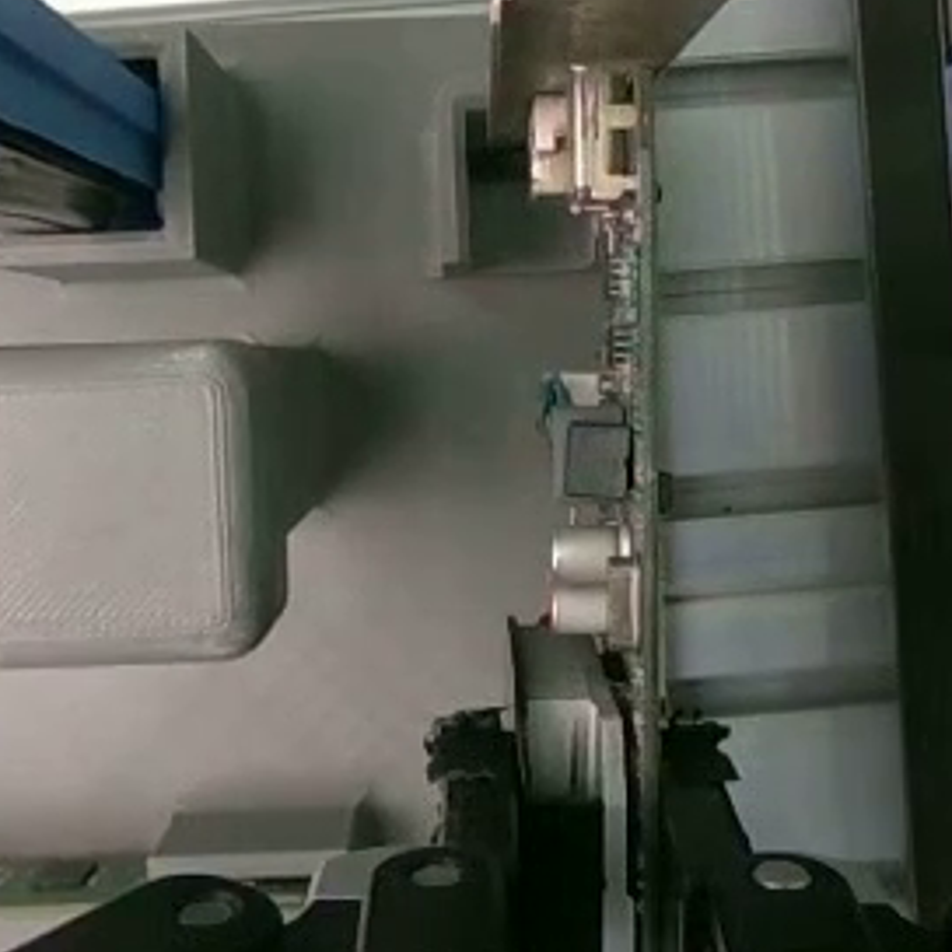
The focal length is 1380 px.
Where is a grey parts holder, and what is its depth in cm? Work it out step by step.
Position in the image: (131, 481)
Opposite edges: (134, 344), (134, 659)
Span in pixels = 659 - 344 = 315 px
True span ≈ 2.8 cm
Distance from the camera = focal length * true span / span in pixels = 1380 * 2.8 / 315 = 12.3 cm
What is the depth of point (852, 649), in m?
0.271
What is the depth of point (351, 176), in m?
0.263
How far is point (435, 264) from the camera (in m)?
0.226
